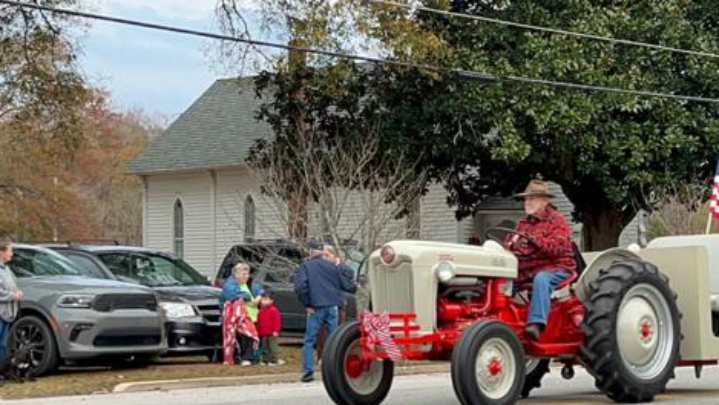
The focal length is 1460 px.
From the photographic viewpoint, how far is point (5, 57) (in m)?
32.6

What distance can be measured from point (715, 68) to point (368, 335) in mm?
20965

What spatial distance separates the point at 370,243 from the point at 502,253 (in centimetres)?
1294

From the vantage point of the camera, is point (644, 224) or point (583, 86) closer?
point (583, 86)

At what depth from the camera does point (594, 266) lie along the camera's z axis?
14.1 metres

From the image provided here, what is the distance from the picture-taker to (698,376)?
52.6 feet

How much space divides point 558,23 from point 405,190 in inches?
189

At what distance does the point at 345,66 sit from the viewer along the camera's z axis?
97.9 feet

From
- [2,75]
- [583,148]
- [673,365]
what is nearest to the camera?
[673,365]

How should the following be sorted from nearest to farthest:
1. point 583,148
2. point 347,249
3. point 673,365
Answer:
1. point 673,365
2. point 347,249
3. point 583,148

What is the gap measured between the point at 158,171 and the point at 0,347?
32.9 m

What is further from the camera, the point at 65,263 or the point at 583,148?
the point at 583,148

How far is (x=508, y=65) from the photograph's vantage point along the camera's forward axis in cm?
3019

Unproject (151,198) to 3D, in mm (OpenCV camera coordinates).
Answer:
(-7542, -140, 53044)

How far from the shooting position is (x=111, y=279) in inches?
806

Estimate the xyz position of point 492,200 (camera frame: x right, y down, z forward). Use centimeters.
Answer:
(388, -7, 4238)

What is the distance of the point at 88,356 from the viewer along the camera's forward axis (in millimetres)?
19025

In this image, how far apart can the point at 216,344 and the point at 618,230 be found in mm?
17090

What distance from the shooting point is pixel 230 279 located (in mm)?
20754

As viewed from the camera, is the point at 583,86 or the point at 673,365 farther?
the point at 583,86

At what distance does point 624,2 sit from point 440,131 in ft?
16.2

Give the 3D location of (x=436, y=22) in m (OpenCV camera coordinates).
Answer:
(1.61, -3.78, 30.52)

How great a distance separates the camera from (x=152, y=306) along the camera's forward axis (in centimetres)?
1977
